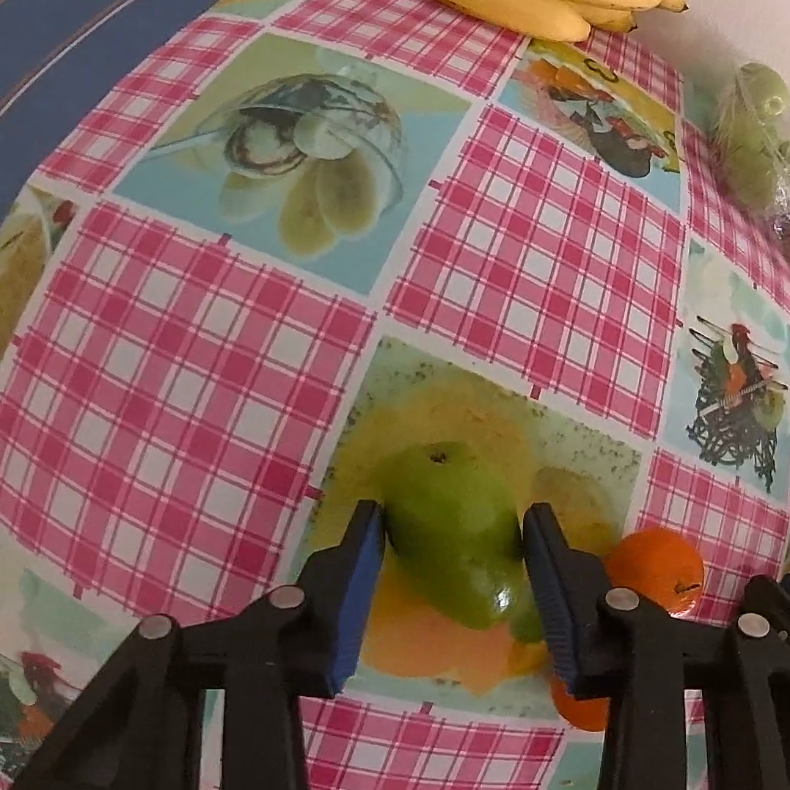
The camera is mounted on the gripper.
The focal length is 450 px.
Question: gripper aperture needed for the green fruit at <450, 514>? No need to be exact.
Answer: 3 cm

Question: What distance separates the orange at <654, 561> from the camera? No need to be exact.
Answer: 13 cm

Question: What depth would a depth sensor at the camera report for the green fruit at <450, 514>? No need to be exact.
Answer: 10 cm

Question: Q: distance between the green fruit at <450, 514> and the orange at <654, 561>? No need to be exact.
Answer: 8 cm

